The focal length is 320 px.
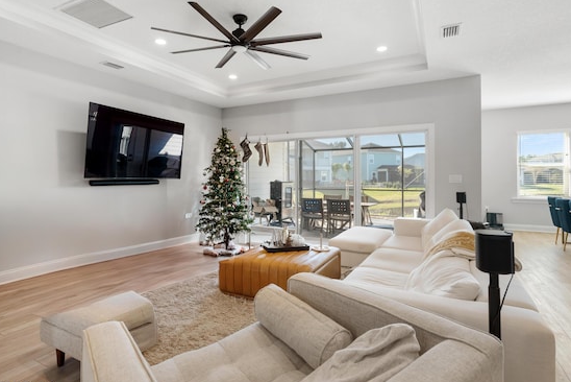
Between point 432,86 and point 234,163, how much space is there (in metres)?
3.48

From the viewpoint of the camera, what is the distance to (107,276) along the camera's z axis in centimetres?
391

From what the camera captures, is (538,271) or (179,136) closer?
(538,271)

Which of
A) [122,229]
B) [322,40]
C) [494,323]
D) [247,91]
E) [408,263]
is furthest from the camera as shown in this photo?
[247,91]

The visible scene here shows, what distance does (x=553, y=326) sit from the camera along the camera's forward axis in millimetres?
2800

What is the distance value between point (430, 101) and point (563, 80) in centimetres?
222

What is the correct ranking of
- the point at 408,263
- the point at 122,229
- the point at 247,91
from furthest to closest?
1. the point at 247,91
2. the point at 122,229
3. the point at 408,263

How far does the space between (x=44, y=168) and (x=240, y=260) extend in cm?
288

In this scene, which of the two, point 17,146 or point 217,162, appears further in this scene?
point 217,162

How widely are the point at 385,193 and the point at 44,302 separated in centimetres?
495

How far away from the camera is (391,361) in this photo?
99 cm

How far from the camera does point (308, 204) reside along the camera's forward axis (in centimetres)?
614

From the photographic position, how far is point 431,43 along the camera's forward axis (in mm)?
3683

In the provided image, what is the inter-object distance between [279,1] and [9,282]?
4.34 meters

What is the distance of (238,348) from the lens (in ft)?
4.85

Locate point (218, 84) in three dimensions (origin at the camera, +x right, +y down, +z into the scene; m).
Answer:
(-1.25, -1.97, 5.78)

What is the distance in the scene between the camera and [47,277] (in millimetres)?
3819

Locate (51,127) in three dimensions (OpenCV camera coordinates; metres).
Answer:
(-3.03, -0.82, 3.98)

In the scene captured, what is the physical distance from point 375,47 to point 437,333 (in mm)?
4029

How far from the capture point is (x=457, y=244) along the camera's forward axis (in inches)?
89.2

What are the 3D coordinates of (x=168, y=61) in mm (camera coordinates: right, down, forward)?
(-1761, -1945, 4656)

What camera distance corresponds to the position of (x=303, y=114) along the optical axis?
608 centimetres

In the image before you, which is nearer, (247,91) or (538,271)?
(538,271)
